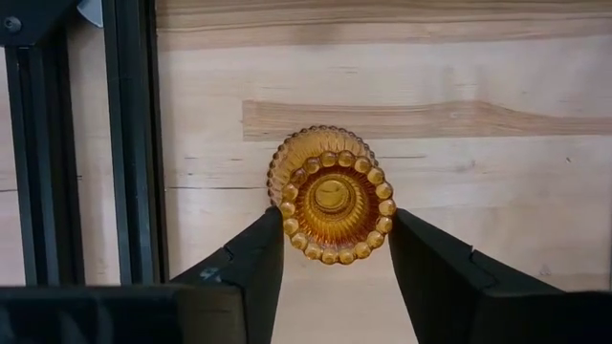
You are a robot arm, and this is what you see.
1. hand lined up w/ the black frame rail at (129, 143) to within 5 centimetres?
No
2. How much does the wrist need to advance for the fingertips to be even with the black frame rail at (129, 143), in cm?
7.0 centimetres
